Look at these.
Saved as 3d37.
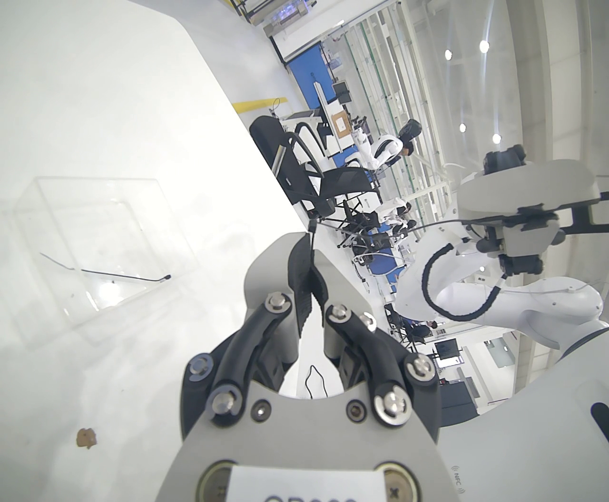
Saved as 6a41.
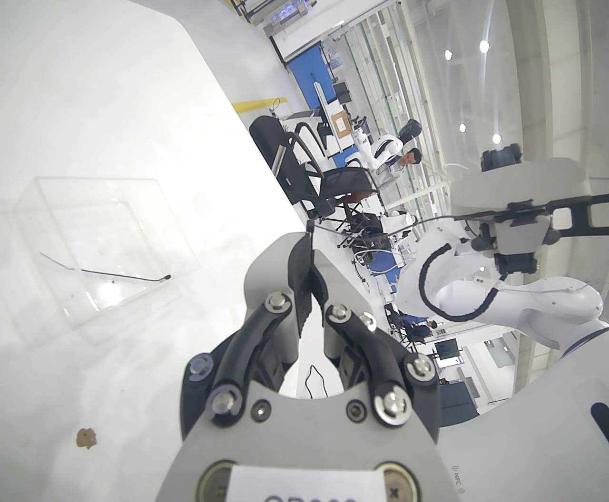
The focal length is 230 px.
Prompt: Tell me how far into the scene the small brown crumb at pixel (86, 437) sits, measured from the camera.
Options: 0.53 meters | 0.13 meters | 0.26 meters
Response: 0.13 meters

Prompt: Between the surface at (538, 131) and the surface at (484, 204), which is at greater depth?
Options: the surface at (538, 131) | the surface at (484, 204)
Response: the surface at (538, 131)

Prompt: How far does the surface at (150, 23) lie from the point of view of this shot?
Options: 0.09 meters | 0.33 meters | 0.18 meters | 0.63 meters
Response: 0.33 meters

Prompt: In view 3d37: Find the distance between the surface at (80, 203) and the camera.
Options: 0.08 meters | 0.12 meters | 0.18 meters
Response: 0.18 meters

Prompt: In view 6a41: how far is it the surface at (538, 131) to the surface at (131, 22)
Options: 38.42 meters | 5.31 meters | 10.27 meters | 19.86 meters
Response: 5.31 meters

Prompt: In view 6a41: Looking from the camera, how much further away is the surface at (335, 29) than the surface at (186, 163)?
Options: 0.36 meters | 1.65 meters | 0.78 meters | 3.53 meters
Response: 3.53 meters

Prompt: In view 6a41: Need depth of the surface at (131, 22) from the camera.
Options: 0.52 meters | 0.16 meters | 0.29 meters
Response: 0.29 meters

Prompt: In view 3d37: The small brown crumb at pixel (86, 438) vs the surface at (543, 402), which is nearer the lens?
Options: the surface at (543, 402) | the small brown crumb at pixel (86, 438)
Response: the small brown crumb at pixel (86, 438)

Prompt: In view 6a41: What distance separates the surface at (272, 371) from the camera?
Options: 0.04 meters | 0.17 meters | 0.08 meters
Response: 0.08 meters

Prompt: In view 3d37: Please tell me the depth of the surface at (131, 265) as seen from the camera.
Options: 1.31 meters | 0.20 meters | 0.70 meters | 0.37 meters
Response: 0.20 meters

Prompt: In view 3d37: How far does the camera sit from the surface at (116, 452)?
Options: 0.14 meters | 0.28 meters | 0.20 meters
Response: 0.14 meters

